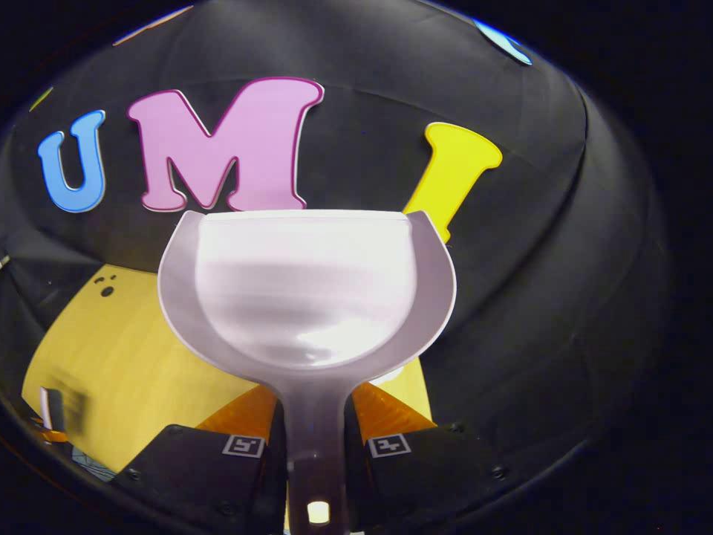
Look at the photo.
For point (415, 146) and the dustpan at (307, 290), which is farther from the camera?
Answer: Point (415, 146)
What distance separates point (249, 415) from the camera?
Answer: 8.0 centimetres
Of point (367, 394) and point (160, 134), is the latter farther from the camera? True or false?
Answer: True
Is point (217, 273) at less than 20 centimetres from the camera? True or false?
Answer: True
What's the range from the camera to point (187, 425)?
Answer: 16.8 centimetres
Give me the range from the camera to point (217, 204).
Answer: 21.9 centimetres
